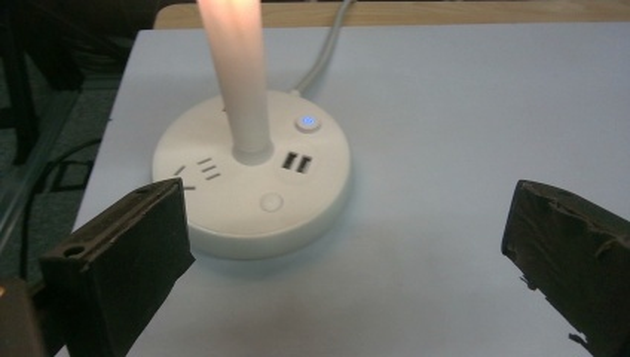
Q1. What is the distance between the camera and the lit stem @ (241, 75)?
A. 5.5in
B. 8.2in
C. 18.4in
D. 12.3in
A1. A

Q2. Report the point-to-point distance between the lit stem @ (241, 75) and the spot at (547, 200).
A. 4.7in
B. 6.8in
A2. A

Q3. Tell me which of the blue-lit button @ (308, 124) and the round button @ (272, 203) is more distant from the lens.
A. the round button
B. the blue-lit button
A3. B

Q4. From the camera, how far is the spot at (43, 34)?
A. 41.8in
B. 113.7in
C. 25.3in
D. 68.9in
A4. A

Q5. What is the distance between the camera and the spot at (113, 30)?
A. 43.3in
B. 28.5in
A5. A

